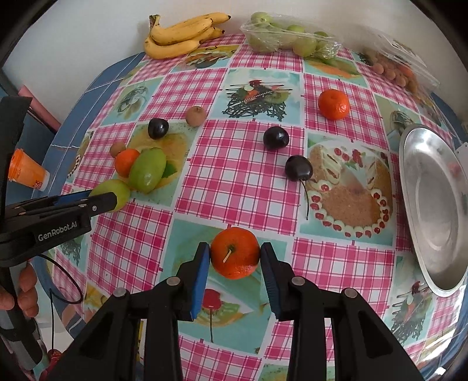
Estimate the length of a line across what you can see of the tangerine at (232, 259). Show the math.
True span: about 3.7 cm
Edges: (228, 279), (241, 228)
Span in the image = sqrt((241 - 228)^2 + (279 - 228)^2) = 53 px
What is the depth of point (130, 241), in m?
0.178
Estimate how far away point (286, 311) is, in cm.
6.2
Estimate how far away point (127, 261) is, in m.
0.171
